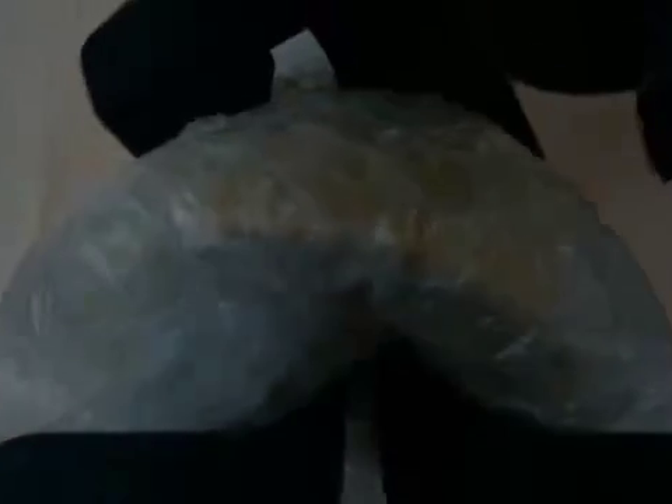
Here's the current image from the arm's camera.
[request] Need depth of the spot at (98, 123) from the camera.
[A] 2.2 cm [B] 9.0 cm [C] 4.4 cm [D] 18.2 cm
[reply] D
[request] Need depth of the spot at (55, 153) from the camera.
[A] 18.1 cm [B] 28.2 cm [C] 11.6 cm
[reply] A
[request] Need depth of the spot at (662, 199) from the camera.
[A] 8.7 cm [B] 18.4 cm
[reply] B
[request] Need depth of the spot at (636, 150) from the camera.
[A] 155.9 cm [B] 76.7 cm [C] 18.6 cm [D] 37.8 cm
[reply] C
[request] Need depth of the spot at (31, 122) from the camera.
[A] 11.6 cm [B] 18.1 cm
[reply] B
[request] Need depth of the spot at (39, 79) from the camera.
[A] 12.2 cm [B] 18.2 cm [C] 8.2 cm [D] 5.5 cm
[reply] B
